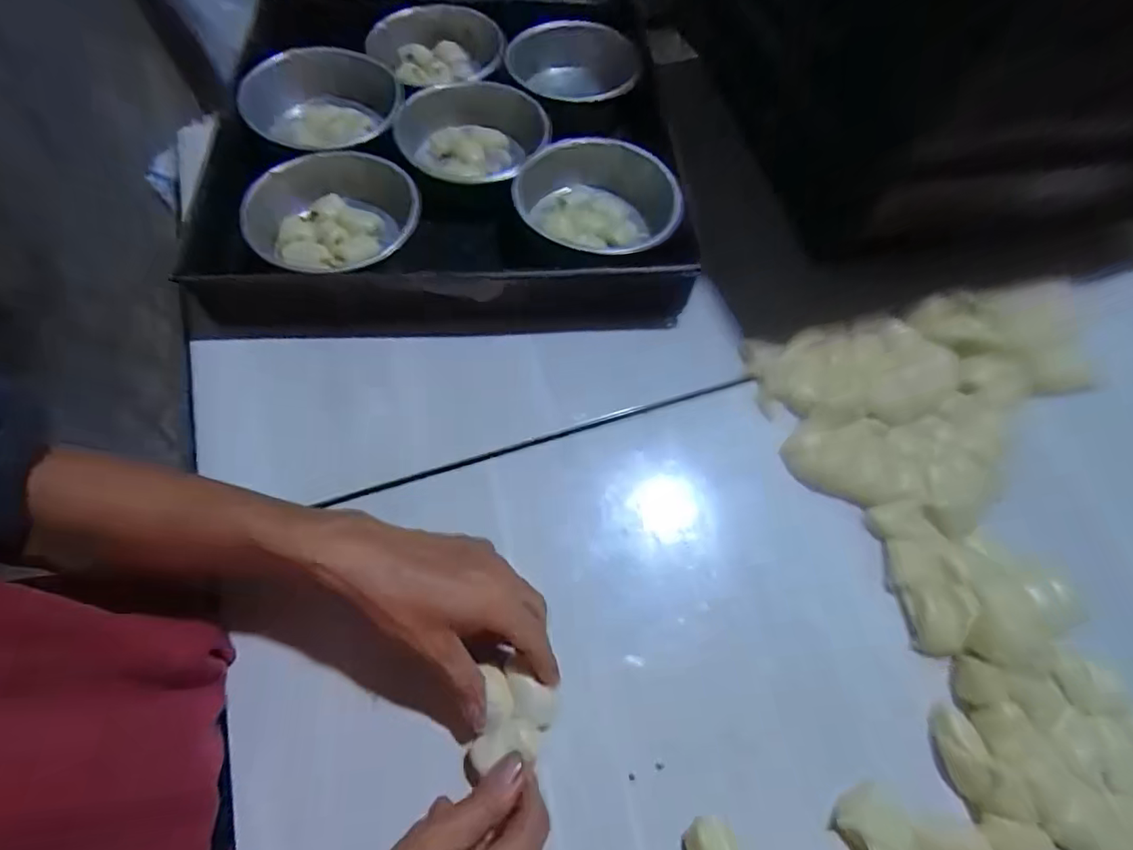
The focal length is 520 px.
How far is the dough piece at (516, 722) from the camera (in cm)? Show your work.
Opposite edges: (484, 663), (484, 776)
Actual size: about 7.3 cm
Size in pixels = 776 - 663 = 113 px
Depth = focal length * actual size / size in pixels = 520 * 7.3 / 113 = 33.6 cm
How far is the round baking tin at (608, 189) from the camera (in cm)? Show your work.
Opposite edges: (511, 193), (683, 194)
Actual size: about 17.4 cm
Size in pixels = sqrt((683 - 511)^2 + (194 - 193)^2) = 172 px
Depth = focal length * actual size / size in pixels = 520 * 17.4 / 172 = 52.6 cm
